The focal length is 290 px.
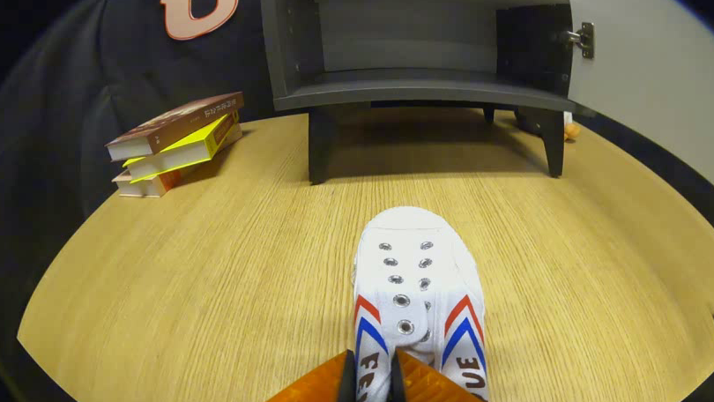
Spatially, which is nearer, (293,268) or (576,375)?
(576,375)

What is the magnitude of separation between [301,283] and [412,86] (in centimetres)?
22.7

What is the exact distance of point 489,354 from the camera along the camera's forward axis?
0.142 metres

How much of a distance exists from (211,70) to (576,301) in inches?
33.29

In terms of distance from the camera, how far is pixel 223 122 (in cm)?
44.0

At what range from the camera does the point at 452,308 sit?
0.133 m

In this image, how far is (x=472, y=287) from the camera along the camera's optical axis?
14.7cm

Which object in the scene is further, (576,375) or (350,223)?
(350,223)

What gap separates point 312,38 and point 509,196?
38.4 cm

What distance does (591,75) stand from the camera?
7.87 inches

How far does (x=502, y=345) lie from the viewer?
0.146 meters

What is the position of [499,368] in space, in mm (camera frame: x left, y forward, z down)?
(-87, 133, 115)

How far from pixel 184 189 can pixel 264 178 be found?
13.5 cm

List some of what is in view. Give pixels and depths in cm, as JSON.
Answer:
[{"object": "cabinet", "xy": [424, 87], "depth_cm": 25.7}]

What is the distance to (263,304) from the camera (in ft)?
0.636

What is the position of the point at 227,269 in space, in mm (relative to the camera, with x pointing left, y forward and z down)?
(114, 229, 64)

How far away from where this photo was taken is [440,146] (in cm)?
40.3

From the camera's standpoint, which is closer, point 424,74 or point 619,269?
point 619,269
